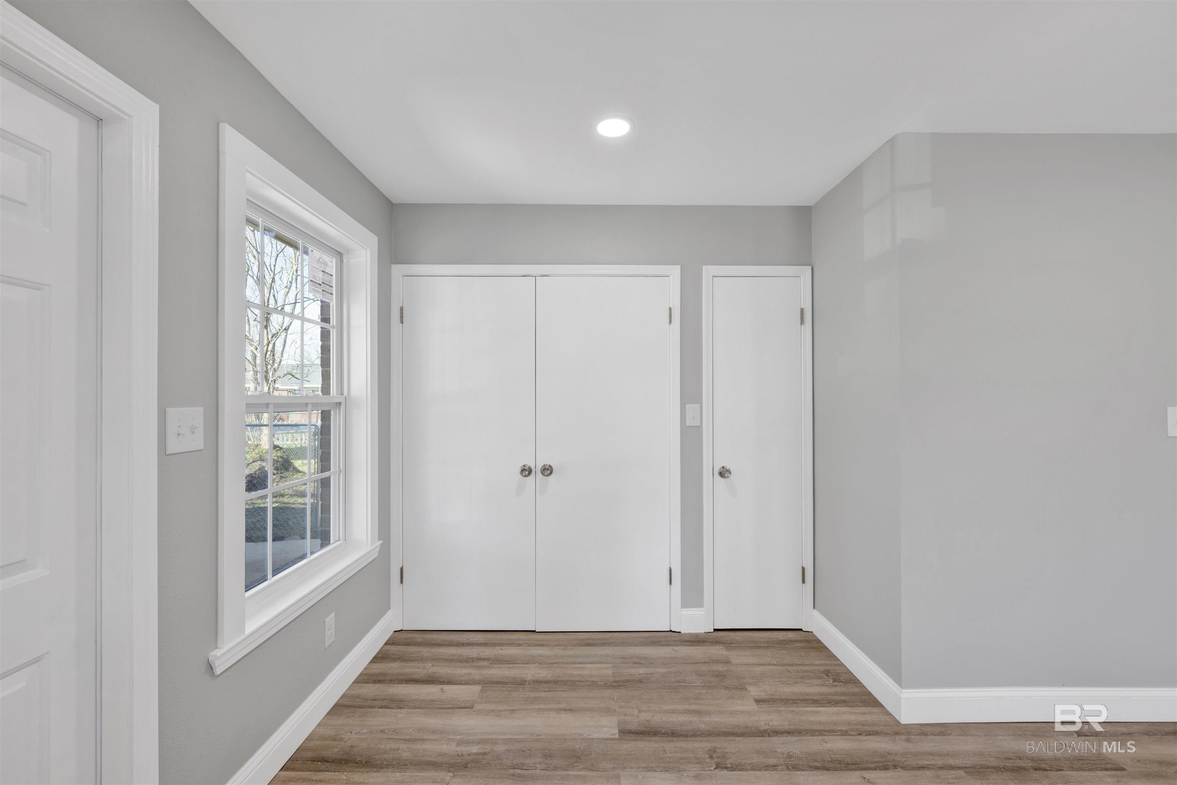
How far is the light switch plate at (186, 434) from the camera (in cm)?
136.0
